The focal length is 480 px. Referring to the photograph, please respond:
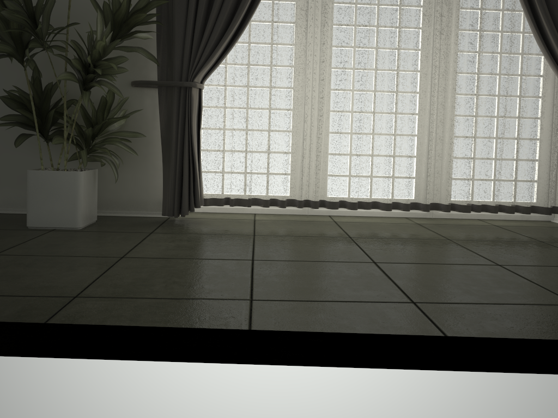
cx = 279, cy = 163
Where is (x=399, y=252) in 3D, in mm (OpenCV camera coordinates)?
(643, 473, 2564)

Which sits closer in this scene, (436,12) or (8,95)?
(8,95)

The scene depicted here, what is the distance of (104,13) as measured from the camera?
2.90m

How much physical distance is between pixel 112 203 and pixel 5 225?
714mm

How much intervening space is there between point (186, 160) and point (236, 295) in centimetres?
155

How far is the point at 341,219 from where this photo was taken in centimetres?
366

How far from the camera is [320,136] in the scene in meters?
3.44

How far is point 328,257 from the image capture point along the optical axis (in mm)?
2389

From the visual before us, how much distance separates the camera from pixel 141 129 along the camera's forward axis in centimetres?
348

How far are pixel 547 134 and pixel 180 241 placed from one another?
2748 mm

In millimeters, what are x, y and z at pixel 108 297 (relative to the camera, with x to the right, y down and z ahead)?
(-597, 471, 1685)

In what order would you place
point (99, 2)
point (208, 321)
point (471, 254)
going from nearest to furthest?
point (208, 321), point (471, 254), point (99, 2)

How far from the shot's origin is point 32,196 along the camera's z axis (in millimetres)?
2885

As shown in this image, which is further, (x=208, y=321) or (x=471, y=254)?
(x=471, y=254)

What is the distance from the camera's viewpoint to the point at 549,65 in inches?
135

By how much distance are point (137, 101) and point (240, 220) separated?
1135mm

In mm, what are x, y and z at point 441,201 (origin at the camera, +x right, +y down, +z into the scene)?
(1200, 277, 3548)

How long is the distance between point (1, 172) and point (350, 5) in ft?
9.07

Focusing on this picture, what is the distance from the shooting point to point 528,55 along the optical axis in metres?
3.47

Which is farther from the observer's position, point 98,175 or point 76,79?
point 98,175

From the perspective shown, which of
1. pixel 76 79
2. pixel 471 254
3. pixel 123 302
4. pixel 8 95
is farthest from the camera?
pixel 8 95

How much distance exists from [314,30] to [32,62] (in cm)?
192

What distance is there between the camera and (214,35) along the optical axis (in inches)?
125
